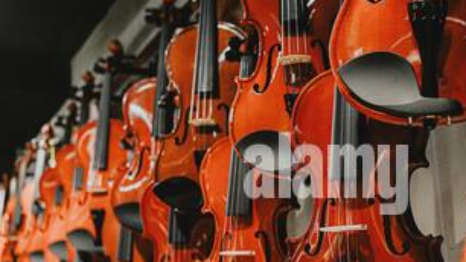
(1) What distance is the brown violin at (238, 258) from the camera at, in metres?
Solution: Depth: 1.461 metres.
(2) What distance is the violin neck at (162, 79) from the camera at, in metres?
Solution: Depth: 1.877 metres.
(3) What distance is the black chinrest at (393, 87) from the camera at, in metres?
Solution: Depth: 1.130 metres.
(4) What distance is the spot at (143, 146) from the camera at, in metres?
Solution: Depth: 1.927 metres.
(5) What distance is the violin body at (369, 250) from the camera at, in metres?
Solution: Depth: 1.205 metres.
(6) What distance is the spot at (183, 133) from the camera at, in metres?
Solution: Depth: 1.723 metres.
